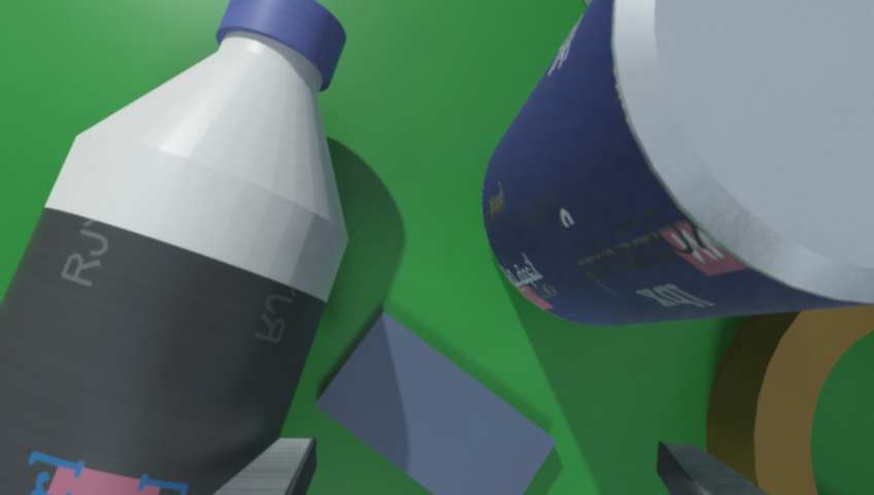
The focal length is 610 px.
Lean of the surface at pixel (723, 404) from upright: 0°
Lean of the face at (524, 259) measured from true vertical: 0°
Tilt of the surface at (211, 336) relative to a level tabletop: 28°
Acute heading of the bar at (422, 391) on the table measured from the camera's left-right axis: 36°
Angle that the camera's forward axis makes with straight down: 11°
